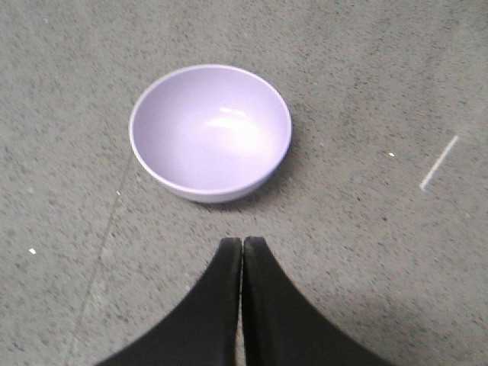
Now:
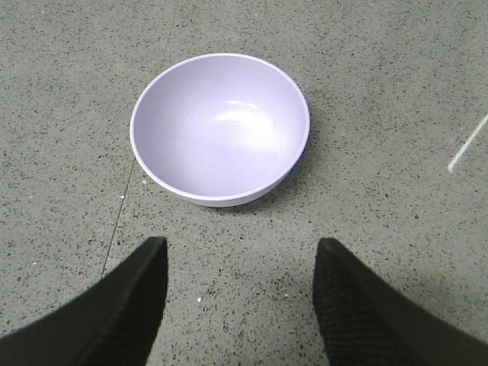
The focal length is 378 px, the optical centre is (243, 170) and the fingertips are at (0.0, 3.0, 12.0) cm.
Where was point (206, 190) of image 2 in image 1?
[196, 187]
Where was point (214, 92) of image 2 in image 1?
[206, 100]
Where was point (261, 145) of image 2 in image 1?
[247, 150]
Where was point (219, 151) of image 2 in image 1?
[210, 153]
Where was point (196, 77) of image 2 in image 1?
[190, 85]
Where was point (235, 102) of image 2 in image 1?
[225, 110]
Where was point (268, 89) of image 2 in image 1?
[256, 100]
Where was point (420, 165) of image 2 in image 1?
[389, 174]
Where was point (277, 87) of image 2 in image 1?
[263, 99]
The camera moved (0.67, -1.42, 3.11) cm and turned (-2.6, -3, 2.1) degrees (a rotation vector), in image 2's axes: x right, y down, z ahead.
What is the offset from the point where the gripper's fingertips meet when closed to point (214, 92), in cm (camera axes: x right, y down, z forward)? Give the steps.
In image 1: (206, 100)
Lens distortion: small
Corrected for the turn = (206, 100) rotated by (2.6, 3, -2.1) degrees = (223, 83)
Parallax in x = 223 - 214 = 9 px, too small to triangulate
Depth by eye ~ 33.4 cm
Right of the camera = (x - centre x) * depth / focal length = (214 - 243) * 33.4 / 378 = -2.6 cm
Down from the camera = (y - centre y) * depth / focal length = (92 - 170) * 33.4 / 378 = -6.9 cm
Offset = (right, down, depth) - fingertips = (-2.6, -6.9, 33.4) - (0.0, 3.0, 12.0) = (-2.6, -9.9, 21.4) cm
If I closed now, would that point be between the fingertips? no
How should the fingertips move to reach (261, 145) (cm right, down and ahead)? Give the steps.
In image 1: (247, 150)
Lens distortion: small
Corrected for the turn = (247, 150) rotated by (2.6, 3, -2.1) degrees = (266, 132)
Parallax in y = 132 - 145 = -13 px
Pixels from centre = 132 - 170 = -38 px
Depth = (focal length * move down - pixels from centre * move ahead) / parallax = (378 * (-1.42) - (-38) * 3.11) / (-13) = (-536.76 - (-118.18)) / (-13) = -418.58 / (-13) = 32.2 cm
Right of the camera = (x - centre x) * depth / focal length = (261 - 243) * 32.2 / 378 = 1.5 cm
Down from the camera = (y - centre y) * depth / focal length = (145 - 170) * 32.2 / 378 = -2.1 cm
Offset = (right, down, depth) - fingertips = (1.5, -2.1, 32.2) - (0.0, 3.0, 12.0) = (1.5, -5.1, 20.2) cm
If I closed now, would that point be between the fingertips? no
